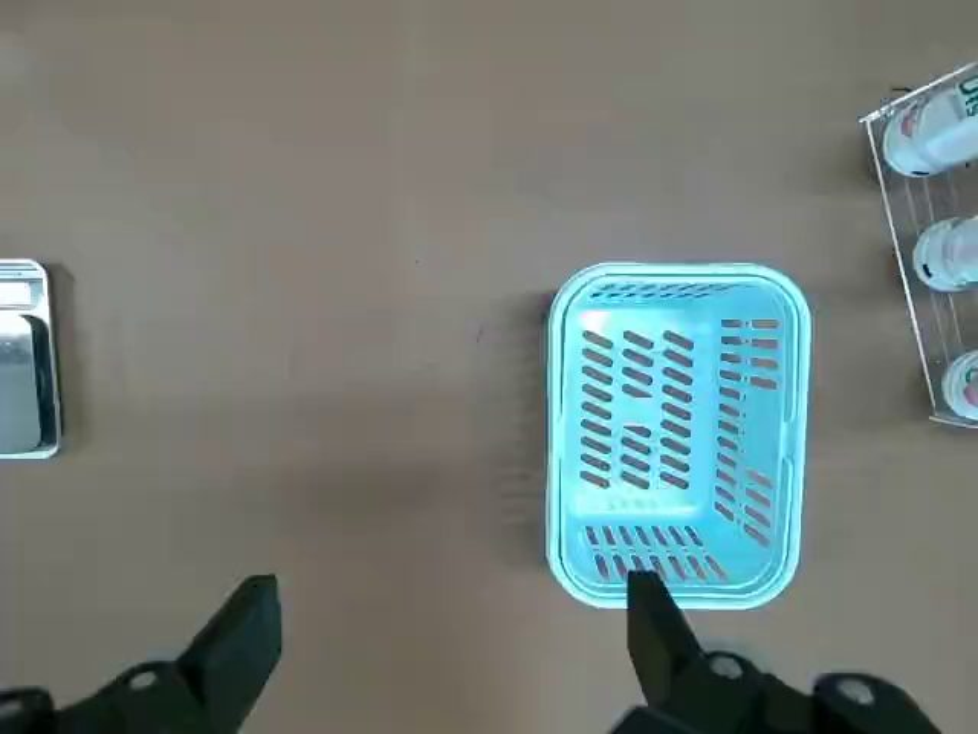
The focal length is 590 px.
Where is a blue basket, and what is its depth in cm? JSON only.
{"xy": [677, 363], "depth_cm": 60.5}
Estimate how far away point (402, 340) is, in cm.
61.3
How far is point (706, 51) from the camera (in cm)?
58.5
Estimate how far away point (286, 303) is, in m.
0.613
